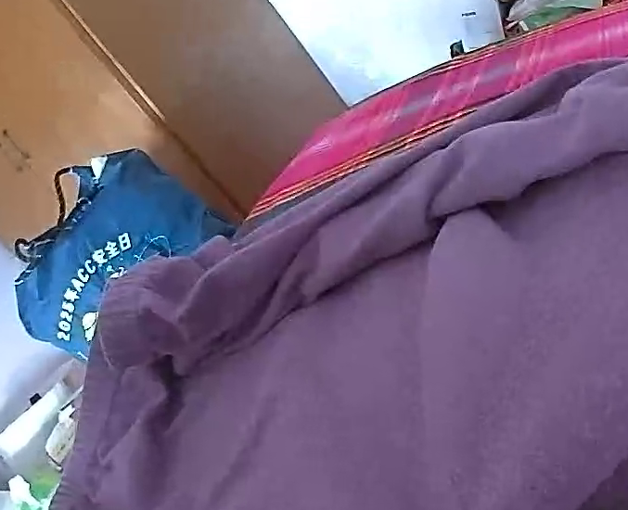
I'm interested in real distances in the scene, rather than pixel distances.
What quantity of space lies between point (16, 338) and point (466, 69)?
149.7cm

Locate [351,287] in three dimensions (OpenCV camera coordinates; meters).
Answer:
(0.016, 0.014, 0.246)

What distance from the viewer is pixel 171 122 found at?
1088mm

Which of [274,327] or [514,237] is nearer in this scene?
[514,237]

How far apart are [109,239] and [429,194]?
61.0 centimetres

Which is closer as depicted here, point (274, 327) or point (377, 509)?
point (377, 509)

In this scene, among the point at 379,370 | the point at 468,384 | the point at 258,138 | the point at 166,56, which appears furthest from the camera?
the point at 258,138

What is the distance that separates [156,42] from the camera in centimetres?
110.2

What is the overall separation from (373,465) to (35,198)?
139.1 centimetres

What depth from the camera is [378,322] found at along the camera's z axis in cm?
21.5

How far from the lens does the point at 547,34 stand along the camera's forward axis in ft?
1.427

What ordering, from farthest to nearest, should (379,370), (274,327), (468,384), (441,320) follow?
(274,327) → (379,370) → (441,320) → (468,384)

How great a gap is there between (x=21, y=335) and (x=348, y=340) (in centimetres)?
159.7

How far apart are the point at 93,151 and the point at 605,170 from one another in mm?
1148

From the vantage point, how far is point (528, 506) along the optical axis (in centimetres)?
11.0

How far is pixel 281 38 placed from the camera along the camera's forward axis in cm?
142.1

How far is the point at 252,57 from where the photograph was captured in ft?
4.335

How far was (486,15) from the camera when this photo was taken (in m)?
1.099

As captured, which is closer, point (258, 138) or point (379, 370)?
point (379, 370)

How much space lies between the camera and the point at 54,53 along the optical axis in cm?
101.8

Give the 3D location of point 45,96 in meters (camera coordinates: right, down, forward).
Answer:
(-0.583, -0.361, 1.093)

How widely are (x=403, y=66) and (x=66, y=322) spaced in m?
1.039

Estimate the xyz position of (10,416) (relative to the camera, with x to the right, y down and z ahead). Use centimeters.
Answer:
(-89.3, 38.1, 142.3)
